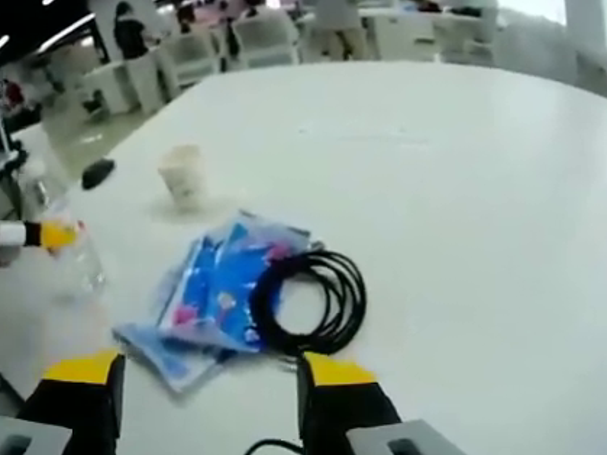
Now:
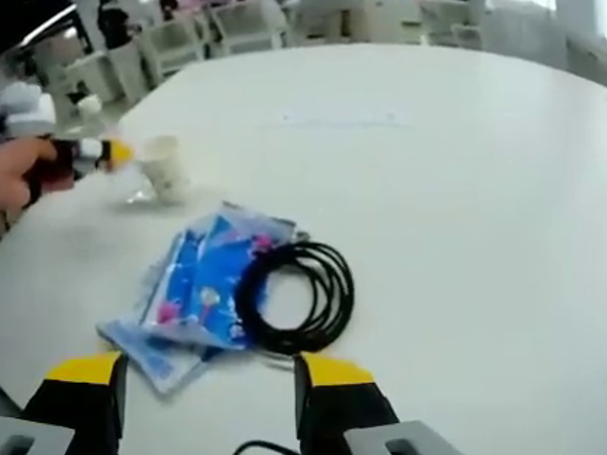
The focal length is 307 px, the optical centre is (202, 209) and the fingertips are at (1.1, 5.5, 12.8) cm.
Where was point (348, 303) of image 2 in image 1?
[360, 310]
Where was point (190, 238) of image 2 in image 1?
[207, 244]
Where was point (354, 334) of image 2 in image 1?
[365, 339]
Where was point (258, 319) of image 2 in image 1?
[273, 324]
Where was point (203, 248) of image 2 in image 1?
[220, 254]
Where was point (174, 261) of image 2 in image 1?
[191, 266]
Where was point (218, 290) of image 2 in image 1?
[233, 295]
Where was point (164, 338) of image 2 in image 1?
[180, 340]
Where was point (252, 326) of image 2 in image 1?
[267, 330]
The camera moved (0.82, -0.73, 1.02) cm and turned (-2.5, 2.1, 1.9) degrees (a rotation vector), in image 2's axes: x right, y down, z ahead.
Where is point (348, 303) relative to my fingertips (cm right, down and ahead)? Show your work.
Same point in image 1: (360, 310)
Lens distortion: too large to triangulate
Depth: about 22.9 cm
Right of the camera: about 12.2 cm
Down from the camera: about 7.9 cm
Offset = (right, down, depth) - fingertips = (12.2, 7.9, 22.9) - (1.1, 5.5, 12.8) = (11.1, 2.4, 10.1) cm
Between the fingers? no
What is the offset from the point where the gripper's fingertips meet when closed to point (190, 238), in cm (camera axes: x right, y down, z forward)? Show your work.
Same point in image 1: (207, 244)
Lens distortion: small
Corrected for the turn = (207, 244) rotated by (2.5, -2.1, -1.9) degrees = (197, 230)
Shift in y = 230 - 238 = -8 px, too small to triangulate
Depth: about 34.1 cm
Right of the camera = (x - centre x) * depth / focal length = (190 - 202) * 34.1 / 307 = -1.3 cm
Down from the camera = (y - centre y) * depth / focal length = (238 - 209) * 34.1 / 307 = 3.2 cm
Offset = (right, down, depth) - fingertips = (-1.3, 3.2, 34.1) - (1.1, 5.5, 12.8) = (-2.4, -2.3, 21.3) cm
Between the fingers? no
